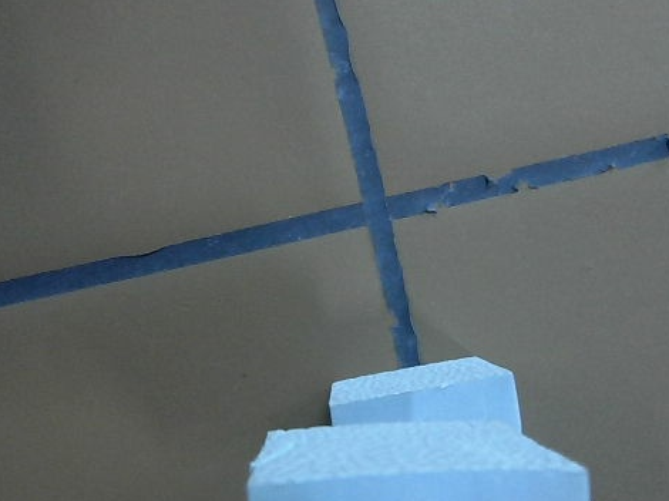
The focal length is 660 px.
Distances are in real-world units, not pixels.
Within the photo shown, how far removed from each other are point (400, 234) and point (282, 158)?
57 mm

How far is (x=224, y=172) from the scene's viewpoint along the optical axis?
10.66 inches

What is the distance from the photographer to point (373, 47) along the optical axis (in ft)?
0.900

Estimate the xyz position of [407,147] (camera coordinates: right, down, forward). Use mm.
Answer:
(30, -42, 271)

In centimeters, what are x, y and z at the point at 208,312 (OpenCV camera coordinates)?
(-5.0, 2.5, 26.7)

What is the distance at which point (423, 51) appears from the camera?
274mm

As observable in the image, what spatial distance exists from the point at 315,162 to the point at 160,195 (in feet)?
0.209

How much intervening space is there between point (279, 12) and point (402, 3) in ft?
0.166

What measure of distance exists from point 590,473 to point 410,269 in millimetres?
109

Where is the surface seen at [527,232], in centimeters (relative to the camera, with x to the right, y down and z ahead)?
(7.9, -0.7, 26.8)

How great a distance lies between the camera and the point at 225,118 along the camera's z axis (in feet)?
0.894

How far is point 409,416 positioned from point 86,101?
0.590 ft

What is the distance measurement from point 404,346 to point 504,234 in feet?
0.201

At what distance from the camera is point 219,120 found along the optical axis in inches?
10.72

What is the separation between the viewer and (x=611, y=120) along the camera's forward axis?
0.271 meters

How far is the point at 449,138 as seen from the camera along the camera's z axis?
0.890 feet

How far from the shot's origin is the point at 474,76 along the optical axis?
0.896 feet

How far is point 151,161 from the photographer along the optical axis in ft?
0.890
